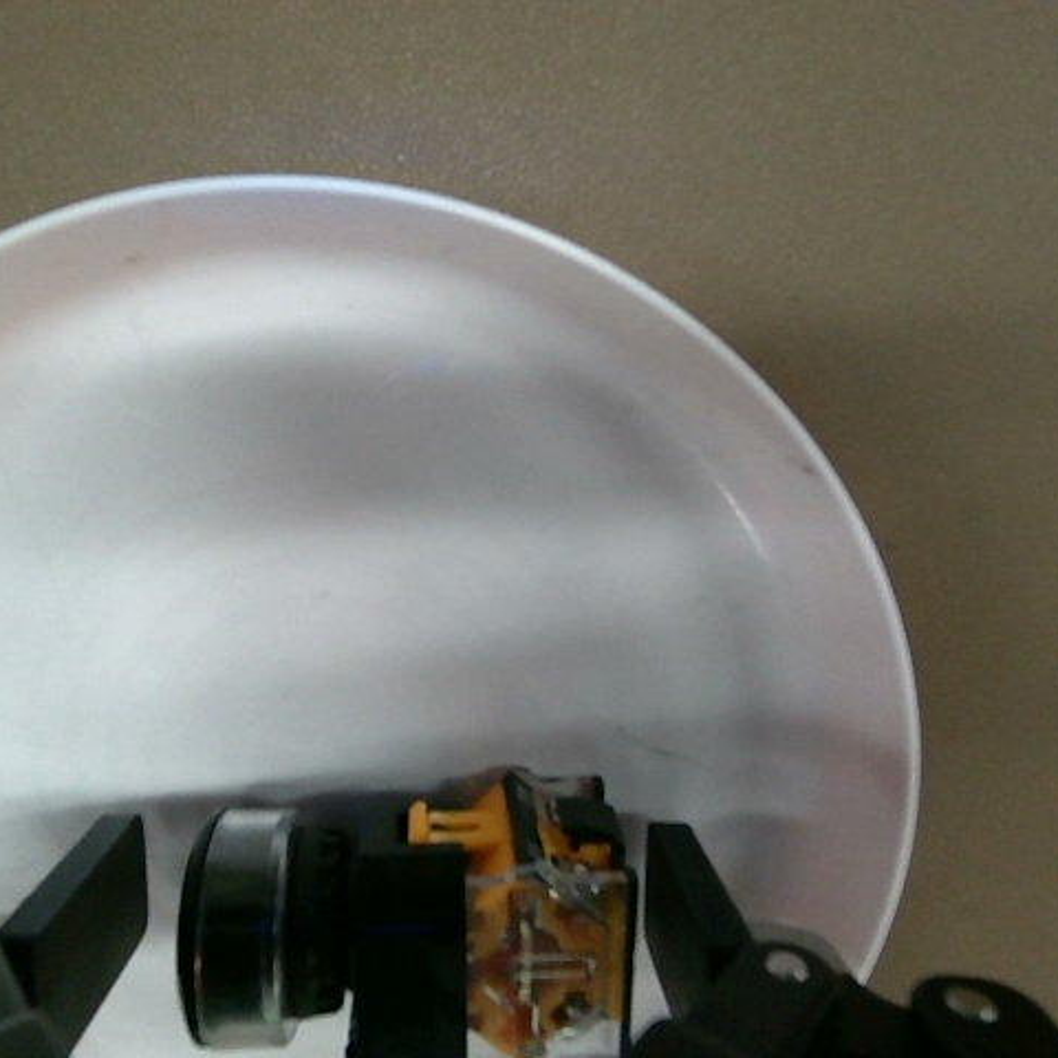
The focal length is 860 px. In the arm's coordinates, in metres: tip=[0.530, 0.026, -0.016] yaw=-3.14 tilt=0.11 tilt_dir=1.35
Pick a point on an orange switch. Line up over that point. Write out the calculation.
Orange switch: pixel (523, 924)
Spot straight below the gripper: (403, 843)
Error right in the image ≈ 0.021 m
Error up in the image ≈ 0.011 m (measured parallel to the ground, though from here the point appears below the landing spot)
Image right, in the arm's axes = (cos(yaw), sin(yaw)) = (cos(-3.14), sin(-3.14)) = (-1.000, -0.002)
Image up, in the arm's axes = (-sin(yaw), cos(yaw)) = (0.002, -1.000)
Move = error right · image right + error up · image up = 0.021 · (-1.000, -0.002) + 0.011 · (0.002, -1.000) = (-0.021, -0.011) m
Goal = tip + move = (0.530, 0.026) + (-0.021, -0.011) = (0.509, 0.015) m
Length of the move = √((-0.021)² + (-0.011)²) = 0.024 m
Already lined up (within 0.02 m)? 0.024 ≥ 0.02, so no
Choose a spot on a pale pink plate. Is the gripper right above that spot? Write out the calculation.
Pale pink plate: pixel (322, 510)
Spot straight below the gripper: (403, 843)
Error right in the image ≈ -0.010 m
Error up in the image ≈ 0.067 m
Image right, in the arm's axes = (cos(yaw), sin(yaw)) = (cos(-3.14), sin(-3.14)) = (-1.000, -0.002)
Image up, in the arm's axes = (-sin(yaw), cos(yaw)) = (0.002, -1.000)
Move = error right · image right + error up · image up = -0.010 · (-1.000, -0.002) + 0.067 · (0.002, -1.000) = (0.010, -0.067) m
Goal = tip + move = (0.530, 0.026) + (0.010, -0.067) = (0.540, -0.041) m
Length of the move = √(0.010² + (-0.067)²) = 0.068 m
Lined up (within 0.02 m)? 0.068 ≥ 0.02, so no
